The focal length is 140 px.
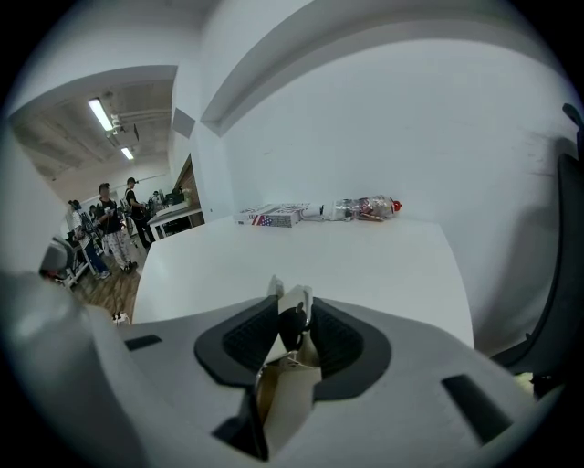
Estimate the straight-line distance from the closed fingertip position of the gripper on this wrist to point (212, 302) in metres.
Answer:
0.13

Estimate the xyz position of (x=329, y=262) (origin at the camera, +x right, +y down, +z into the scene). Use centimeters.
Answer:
(6.2, 5.3, 22.2)

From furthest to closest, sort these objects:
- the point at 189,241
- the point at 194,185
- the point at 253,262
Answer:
the point at 194,185, the point at 189,241, the point at 253,262

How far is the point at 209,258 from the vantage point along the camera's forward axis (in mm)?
281

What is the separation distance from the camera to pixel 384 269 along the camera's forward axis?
0.603 feet

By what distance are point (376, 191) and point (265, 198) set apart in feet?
1.93

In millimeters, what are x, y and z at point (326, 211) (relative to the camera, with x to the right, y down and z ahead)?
(101, -59, 408)

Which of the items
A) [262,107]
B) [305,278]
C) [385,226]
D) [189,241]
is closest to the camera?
[305,278]

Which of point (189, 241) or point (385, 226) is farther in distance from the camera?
point (189, 241)

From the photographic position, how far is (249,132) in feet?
2.23

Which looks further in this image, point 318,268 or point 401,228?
point 401,228

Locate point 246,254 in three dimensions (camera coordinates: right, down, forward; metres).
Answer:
(-0.098, 0.050, 0.281)

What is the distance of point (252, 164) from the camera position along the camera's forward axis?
2.500ft

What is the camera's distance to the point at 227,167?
3.241 ft

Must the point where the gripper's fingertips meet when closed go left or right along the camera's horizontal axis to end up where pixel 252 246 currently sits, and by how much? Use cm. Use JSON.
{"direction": "left", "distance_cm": 8.8}

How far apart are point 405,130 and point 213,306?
1.883ft

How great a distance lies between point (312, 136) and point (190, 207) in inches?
79.32

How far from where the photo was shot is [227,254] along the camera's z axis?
0.29 m

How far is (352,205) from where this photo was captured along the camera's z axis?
1.248ft

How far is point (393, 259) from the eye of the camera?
20.0 centimetres

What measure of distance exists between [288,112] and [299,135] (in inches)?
4.92

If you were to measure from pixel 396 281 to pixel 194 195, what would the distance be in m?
2.68

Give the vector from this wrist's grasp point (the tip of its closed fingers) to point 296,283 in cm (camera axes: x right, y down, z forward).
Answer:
(1.1, 2.1, 7.9)

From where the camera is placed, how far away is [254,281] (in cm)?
20.1

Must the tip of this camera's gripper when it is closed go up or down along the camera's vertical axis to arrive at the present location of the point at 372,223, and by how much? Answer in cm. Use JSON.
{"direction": "up", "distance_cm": 7.4}

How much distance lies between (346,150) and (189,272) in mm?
549

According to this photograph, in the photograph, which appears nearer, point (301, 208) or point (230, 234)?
point (230, 234)
